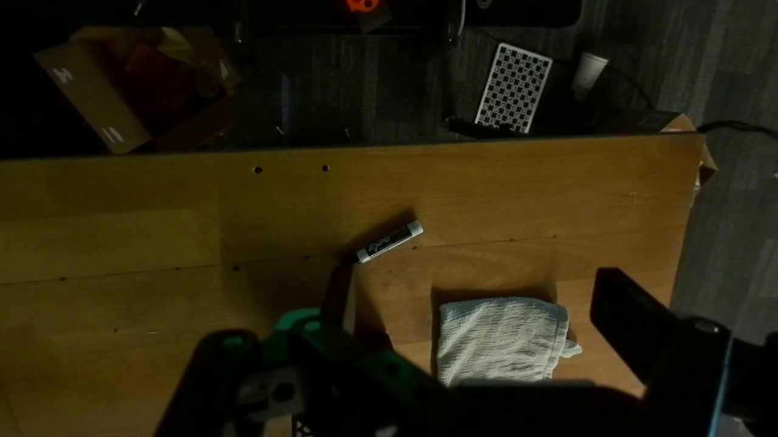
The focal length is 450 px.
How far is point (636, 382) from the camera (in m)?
0.79
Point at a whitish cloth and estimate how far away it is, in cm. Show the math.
Position in the image: (503, 342)
Endpoints: (439, 343), (566, 337)
Apparent span = sqrt((566 - 439)**2 + (343 - 337)**2) = 127 px
True span ~ 19.3 cm
Depth = focal length * true span / apparent span = 450 * 19.3 / 127 = 68.4 cm
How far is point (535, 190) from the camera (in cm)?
62.5
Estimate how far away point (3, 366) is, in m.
0.55
